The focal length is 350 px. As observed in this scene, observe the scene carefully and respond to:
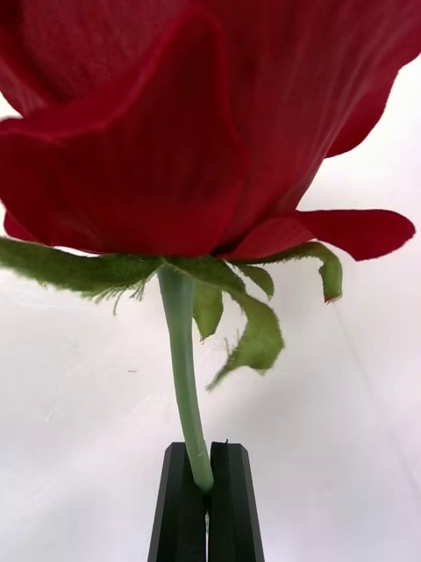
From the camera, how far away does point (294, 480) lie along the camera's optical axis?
0.675ft

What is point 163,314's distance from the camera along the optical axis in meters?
0.183

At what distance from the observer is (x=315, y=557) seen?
21.3cm

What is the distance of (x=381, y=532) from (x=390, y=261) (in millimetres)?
176

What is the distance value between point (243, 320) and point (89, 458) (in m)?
0.110

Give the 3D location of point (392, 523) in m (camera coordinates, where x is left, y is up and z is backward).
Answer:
(-0.120, -0.159, -0.223)

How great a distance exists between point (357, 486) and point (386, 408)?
52 mm

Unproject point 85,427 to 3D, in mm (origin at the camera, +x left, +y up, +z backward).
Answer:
(65, -77, -179)

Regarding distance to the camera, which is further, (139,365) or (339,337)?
(339,337)

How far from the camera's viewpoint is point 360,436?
0.213 m

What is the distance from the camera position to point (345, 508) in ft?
0.704

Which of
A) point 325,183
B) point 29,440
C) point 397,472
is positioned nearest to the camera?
point 29,440

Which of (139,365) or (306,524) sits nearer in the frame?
(139,365)

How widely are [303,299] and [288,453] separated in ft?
0.303

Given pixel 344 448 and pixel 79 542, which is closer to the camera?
pixel 79 542

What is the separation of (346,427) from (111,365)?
0.481 feet

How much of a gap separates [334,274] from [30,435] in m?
0.186

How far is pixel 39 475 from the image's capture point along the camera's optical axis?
17.6 centimetres

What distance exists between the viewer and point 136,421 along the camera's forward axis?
0.605 feet

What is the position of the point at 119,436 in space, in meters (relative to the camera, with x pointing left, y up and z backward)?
(0.048, -0.083, -0.183)

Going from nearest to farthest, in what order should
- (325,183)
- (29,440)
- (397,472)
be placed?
(29,440), (325,183), (397,472)

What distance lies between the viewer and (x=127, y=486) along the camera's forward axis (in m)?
0.186

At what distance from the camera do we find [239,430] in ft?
0.645
